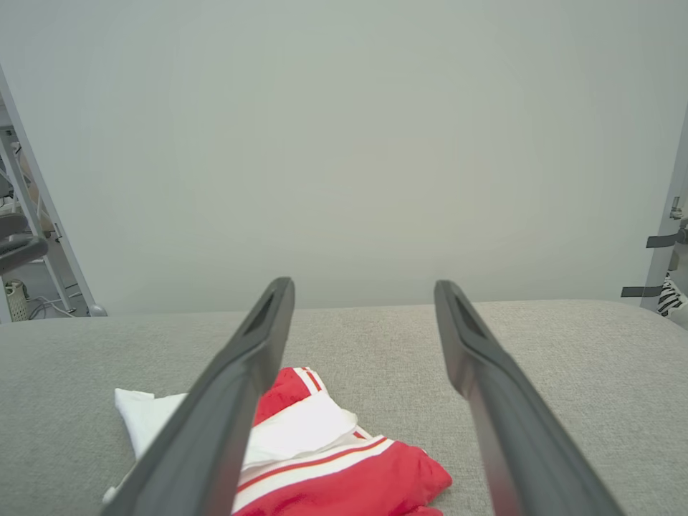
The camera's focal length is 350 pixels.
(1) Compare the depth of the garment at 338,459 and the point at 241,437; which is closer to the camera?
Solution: The point at 241,437.
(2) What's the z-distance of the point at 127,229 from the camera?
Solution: 75.0 cm.
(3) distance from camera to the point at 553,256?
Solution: 59.4 cm.
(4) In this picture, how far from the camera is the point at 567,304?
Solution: 46.1 cm.
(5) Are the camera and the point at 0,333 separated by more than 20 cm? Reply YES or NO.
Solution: YES.
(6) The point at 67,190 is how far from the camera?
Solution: 74.1 cm.
